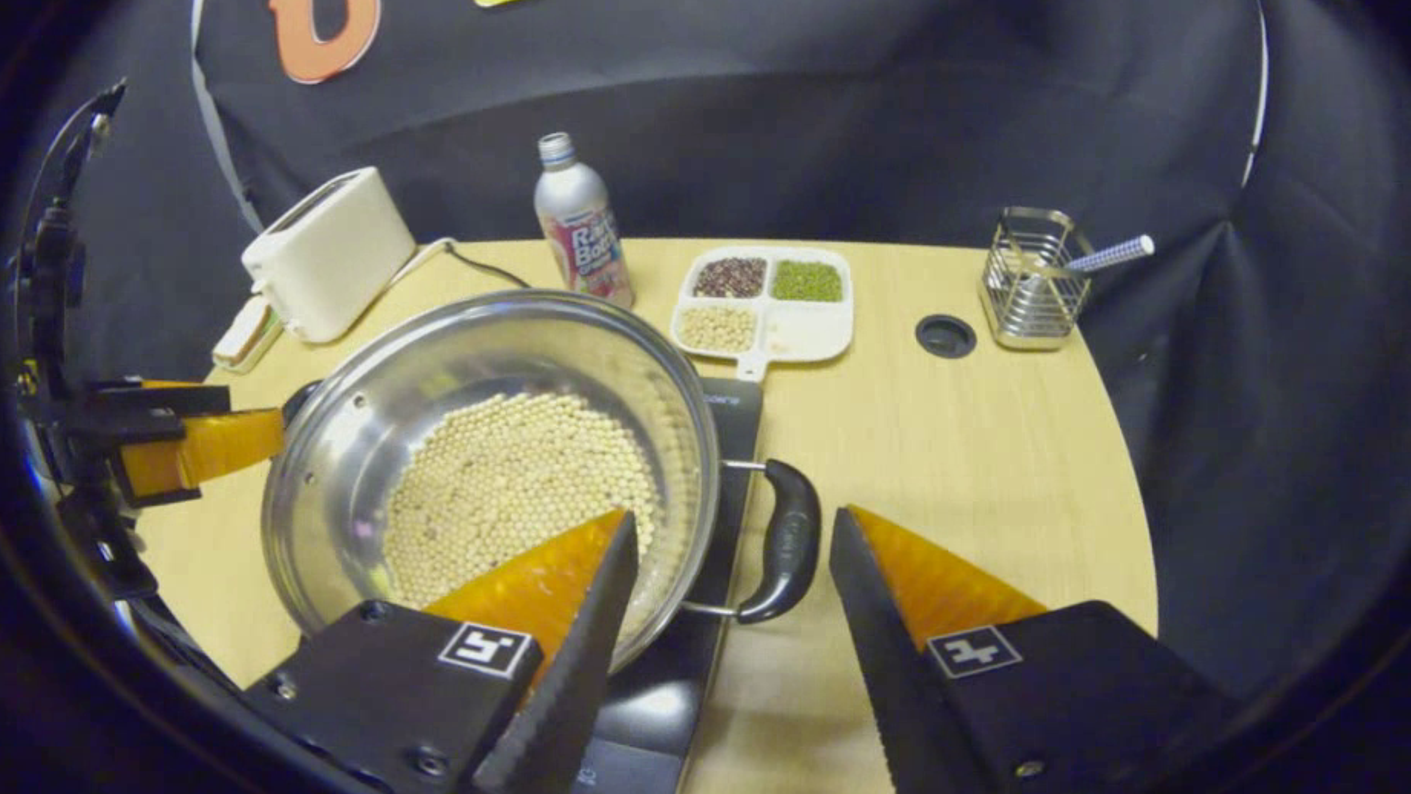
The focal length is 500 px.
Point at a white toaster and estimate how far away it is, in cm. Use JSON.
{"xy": [330, 253], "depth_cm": 45.0}
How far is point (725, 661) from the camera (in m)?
0.225
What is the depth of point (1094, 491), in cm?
27.0
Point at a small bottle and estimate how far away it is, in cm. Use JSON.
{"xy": [575, 207], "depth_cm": 38.7}
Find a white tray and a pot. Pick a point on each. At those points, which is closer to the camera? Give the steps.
White tray: at (798, 327), depth ≈ 42.1 cm
Pot: at (520, 342), depth ≈ 28.4 cm
Depths: 28.4 < 42.1
Answer: pot
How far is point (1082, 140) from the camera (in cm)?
46.2
